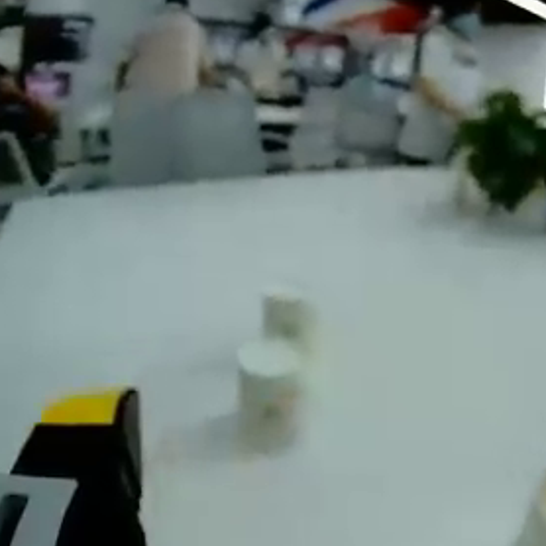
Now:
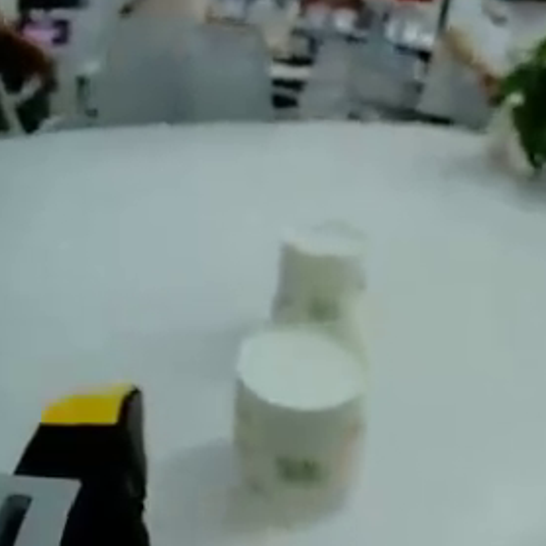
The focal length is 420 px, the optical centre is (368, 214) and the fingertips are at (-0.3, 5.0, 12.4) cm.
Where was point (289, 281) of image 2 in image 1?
[269, 323]
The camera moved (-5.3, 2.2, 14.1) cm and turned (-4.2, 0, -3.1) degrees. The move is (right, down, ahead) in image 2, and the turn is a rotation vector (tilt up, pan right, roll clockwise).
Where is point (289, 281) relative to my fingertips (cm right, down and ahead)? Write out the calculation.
Same point in image 1: (269, 323)
Lens distortion: too large to triangulate
Depth by eye ≈ 25.1 cm
Right of the camera = (x − centre x) × depth / focal length = (289 − 368) × 25.1 / 420 = -4.7 cm
Down from the camera = (y − centre y) × depth / focal length = (281 − 214) × 25.1 / 420 = 4.0 cm
Offset = (right, down, depth) − fingertips = (-4.7, 4.0, 25.1) − (-0.3, 5.0, 12.4) = (-4.4, -1.0, 12.7) cm
Between the fingers? no
